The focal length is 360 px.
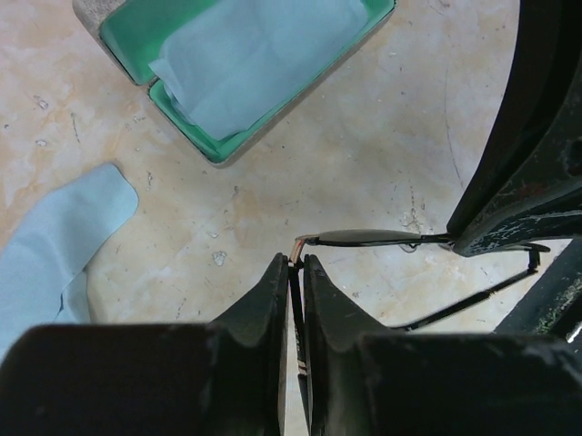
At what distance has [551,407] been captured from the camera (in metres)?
0.029

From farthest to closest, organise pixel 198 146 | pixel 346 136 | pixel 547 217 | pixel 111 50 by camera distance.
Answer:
pixel 346 136 > pixel 198 146 > pixel 111 50 > pixel 547 217

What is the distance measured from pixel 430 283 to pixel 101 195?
8.40 inches

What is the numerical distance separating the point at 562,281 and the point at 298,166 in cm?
20.7

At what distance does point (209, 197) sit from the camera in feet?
0.734

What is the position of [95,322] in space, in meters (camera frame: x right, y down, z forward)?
(-0.121, 0.063, 0.213)

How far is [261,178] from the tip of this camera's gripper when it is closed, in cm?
9.3

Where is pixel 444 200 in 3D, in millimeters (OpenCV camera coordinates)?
(100, -12, 238)

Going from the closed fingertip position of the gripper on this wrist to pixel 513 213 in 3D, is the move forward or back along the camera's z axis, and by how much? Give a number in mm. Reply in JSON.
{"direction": "back", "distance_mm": 39}

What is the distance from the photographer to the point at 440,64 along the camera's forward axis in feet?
0.800

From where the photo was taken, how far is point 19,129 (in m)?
0.215

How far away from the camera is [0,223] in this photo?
0.211m

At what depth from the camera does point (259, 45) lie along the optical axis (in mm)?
224

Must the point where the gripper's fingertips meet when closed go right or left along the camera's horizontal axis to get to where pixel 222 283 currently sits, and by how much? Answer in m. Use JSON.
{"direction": "left", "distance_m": 0.047}

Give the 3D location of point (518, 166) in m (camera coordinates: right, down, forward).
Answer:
(0.066, -0.015, 0.104)

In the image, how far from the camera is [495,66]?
24.8 cm

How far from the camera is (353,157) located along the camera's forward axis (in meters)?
0.234

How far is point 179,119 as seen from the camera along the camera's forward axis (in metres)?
0.214

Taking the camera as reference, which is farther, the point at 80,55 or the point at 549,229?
the point at 80,55

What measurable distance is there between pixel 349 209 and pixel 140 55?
0.487 feet

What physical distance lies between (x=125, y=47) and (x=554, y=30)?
0.556 feet

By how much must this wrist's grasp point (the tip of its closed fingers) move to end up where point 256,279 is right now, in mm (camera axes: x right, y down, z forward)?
(-25, 19, 75)

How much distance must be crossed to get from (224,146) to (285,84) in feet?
0.187

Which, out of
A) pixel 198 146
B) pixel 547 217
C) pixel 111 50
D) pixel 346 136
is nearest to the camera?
pixel 547 217

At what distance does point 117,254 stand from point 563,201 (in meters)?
0.221
